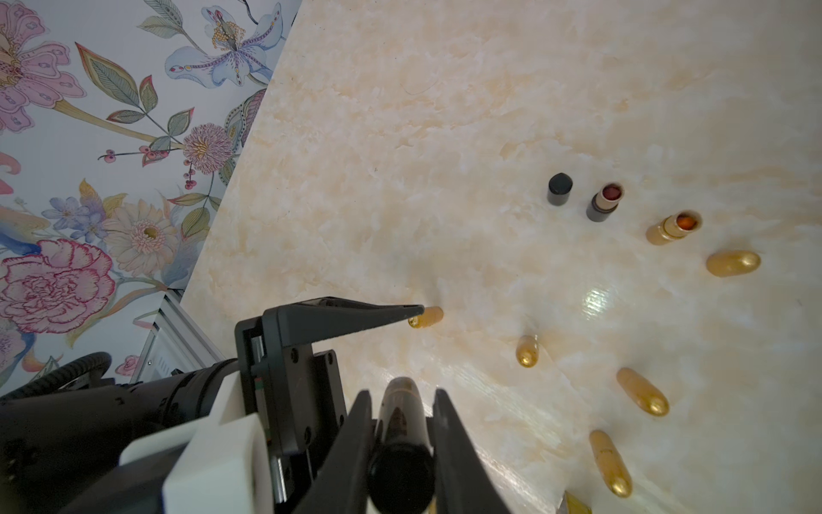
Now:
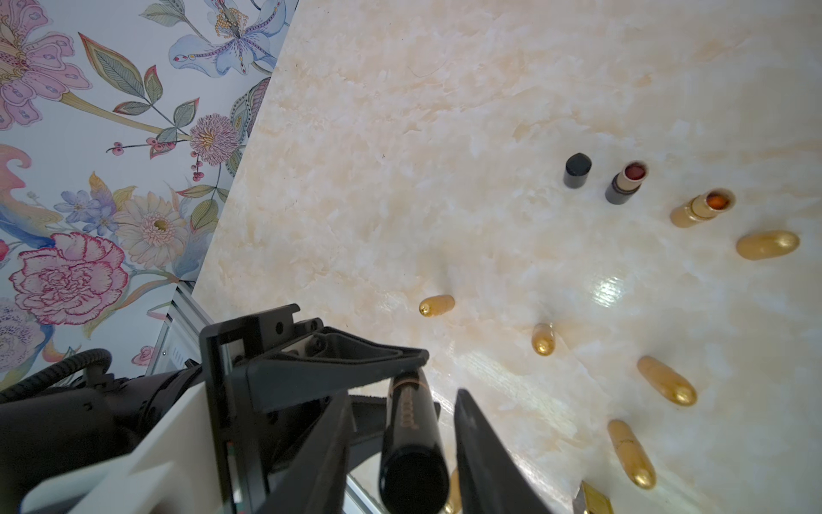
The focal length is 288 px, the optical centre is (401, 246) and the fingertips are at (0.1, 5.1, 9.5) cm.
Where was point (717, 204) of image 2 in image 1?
[686, 225]
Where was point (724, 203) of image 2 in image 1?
[692, 224]
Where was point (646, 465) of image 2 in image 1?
[623, 474]
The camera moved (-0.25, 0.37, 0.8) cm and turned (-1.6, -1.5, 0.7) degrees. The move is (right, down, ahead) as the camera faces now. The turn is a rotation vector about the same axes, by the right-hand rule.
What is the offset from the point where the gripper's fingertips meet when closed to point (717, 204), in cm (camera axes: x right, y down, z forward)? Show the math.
In image 1: (686, 225)
Lens distortion: small
Without the rotation = (686, 225) rotated by (1.6, 1.5, -0.7) degrees = (702, 213)
Parallax in x = 702 − 717 = -15 px
Pixels from centre = 702 − 401 = 301 px
Depth = (focal length × move right − pixels from centre × move ahead) ÷ parallax = (288 × (-0.25) − 301 × 0.8) ÷ (-15) = (-72 − 240.8) ÷ (-15) = -312.8 ÷ (-15) = 20.9 cm
Right of the camera ≈ 23.1 cm
Down from the camera ≈ -2.8 cm
Offset = (right, down, depth) − fingertips = (23.1, -2.8, 20.9) − (0.1, 5.1, 9.5) = (23.0, -7.9, 11.4) cm
Between the fingers? no
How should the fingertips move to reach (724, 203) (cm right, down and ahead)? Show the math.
In image 1: (692, 224)
Lens distortion: small
Without the rotation = (692, 224) rotated by (1.6, 1.5, -0.7) degrees = (708, 211)
Parallax in x = 708 − 724 = -16 px
Pixels from centre = 708 − 401 = 307 px
Depth = (focal length × move right − pixels from centre × move ahead) ÷ parallax = (288 × (-0.25) − 307 × 0.8) ÷ (-16) = (-72 − 245.6) ÷ (-16) = -317.6 ÷ (-16) = 19.9 cm
Right of the camera ≈ 22.4 cm
Down from the camera ≈ -2.8 cm
Offset = (right, down, depth) − fingertips = (22.4, -2.8, 19.9) − (0.1, 5.1, 9.5) = (22.3, -7.9, 10.4) cm
Between the fingers? no
